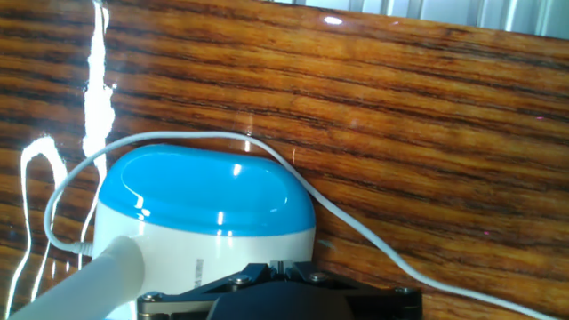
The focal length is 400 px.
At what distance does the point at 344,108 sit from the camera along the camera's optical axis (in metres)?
0.279

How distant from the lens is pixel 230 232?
26.1cm

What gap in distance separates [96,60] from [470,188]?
11.06 inches

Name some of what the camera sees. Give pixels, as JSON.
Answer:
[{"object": "cord", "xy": [373, 236]}]

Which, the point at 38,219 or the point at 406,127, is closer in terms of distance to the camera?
the point at 406,127

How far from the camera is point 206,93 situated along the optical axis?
28.8 centimetres

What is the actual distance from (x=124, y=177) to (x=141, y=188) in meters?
0.016

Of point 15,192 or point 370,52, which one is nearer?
point 370,52

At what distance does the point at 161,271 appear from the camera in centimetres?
26.8

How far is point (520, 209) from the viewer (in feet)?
0.891

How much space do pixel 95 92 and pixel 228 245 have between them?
15.2 cm

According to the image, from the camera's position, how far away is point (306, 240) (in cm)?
26.8

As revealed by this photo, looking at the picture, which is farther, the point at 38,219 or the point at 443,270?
the point at 38,219

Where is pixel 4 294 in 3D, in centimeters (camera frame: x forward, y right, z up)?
(32.3, -22.8, -11.1)

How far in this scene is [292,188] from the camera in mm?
266

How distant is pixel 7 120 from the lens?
30.8 centimetres

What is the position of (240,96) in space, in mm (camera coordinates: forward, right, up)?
(286, -33, 43)

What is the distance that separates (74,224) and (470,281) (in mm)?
294
